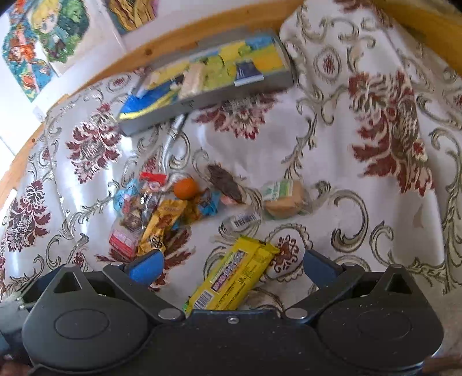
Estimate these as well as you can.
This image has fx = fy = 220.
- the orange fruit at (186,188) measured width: 0.039 metres
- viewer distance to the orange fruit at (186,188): 0.322 metres
